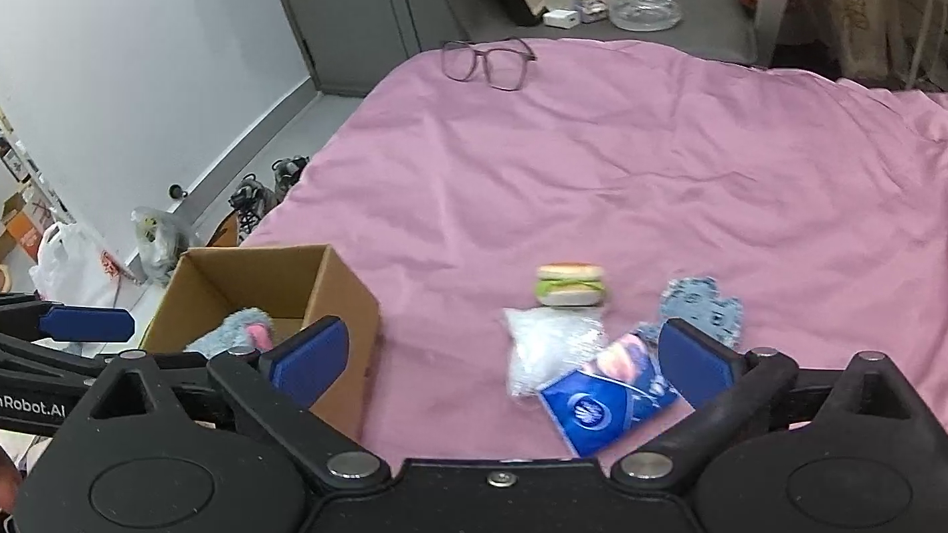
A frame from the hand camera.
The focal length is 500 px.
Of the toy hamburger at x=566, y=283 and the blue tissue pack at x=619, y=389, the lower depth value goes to the blue tissue pack.
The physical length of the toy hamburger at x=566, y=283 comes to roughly 49 millimetres.
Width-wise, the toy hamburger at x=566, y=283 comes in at 31 millimetres.
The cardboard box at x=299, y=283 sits 362 millimetres from the camera.
